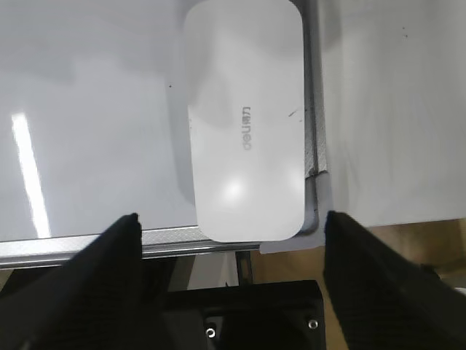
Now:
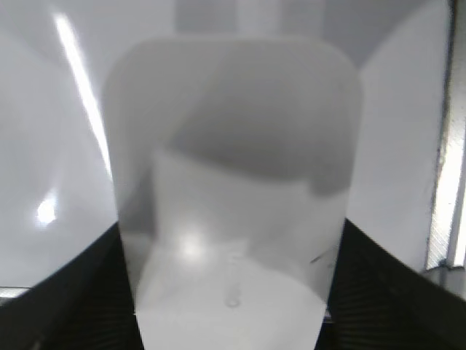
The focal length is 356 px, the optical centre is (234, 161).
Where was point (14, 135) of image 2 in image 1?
out of view
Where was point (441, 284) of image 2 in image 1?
[316, 194]
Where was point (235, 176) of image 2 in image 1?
out of view
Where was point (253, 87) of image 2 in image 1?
out of view
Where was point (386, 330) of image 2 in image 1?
on the gripper
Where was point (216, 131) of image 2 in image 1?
out of view
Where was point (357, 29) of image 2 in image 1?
out of view
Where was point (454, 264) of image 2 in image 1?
[322, 171]
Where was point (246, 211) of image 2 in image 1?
out of view
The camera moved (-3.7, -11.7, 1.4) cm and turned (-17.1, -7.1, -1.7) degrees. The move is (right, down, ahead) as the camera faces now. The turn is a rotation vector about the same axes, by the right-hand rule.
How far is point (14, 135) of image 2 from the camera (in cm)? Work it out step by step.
In image 1: out of view, so can't triangulate
Depth by eye ≈ 21.1 cm
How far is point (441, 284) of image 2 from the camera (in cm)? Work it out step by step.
In image 1: (316, 194)
Lens distortion: small
Corrected for the turn = (316, 194) rotated by (17.1, 7.1, 1.7) degrees = (367, 89)
Disparity in y = 89 - 284 = -195 px
Pixels from centre = 89 - 161 = -72 px
Depth = (focal length · move down - pixels from centre · move ahead) / disparity = (356 · (-11.7) - (-72) · 1.4) / (-195) = (-4165.2 - (-100.8)) / (-195) = -4064.4 / (-195) = 20.8 cm
